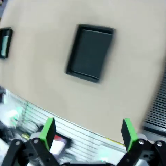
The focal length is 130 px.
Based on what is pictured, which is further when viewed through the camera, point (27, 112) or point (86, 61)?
point (27, 112)

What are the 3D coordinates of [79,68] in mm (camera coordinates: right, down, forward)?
(-12, -53, 457)

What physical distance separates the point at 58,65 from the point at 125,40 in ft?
0.91

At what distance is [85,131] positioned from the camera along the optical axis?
61.7 centimetres

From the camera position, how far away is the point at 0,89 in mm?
1749

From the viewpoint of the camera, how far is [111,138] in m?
0.44

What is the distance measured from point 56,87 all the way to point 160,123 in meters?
0.42

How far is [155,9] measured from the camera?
0.33 m

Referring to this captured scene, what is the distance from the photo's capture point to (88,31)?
0.43 metres

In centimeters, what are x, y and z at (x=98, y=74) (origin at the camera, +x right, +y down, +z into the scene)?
(5.5, -2.9, 43.2)

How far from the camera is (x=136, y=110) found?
39.6cm

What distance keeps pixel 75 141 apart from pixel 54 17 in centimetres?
65.3

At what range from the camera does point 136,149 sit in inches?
3.17

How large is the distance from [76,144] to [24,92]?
40.6 centimetres

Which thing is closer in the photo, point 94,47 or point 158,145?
point 158,145

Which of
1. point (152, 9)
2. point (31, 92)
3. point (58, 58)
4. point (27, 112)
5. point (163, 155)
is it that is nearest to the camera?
point (163, 155)

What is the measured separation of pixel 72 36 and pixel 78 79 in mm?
169

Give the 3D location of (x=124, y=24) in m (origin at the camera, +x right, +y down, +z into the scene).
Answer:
(0.142, -0.205, 0.382)

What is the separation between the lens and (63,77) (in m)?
0.49

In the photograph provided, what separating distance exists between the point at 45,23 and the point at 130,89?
1.491 ft

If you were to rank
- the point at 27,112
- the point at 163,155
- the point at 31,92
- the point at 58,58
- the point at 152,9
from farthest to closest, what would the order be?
the point at 27,112, the point at 31,92, the point at 58,58, the point at 152,9, the point at 163,155

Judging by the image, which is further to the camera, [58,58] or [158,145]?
[58,58]

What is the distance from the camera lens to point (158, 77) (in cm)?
35.9
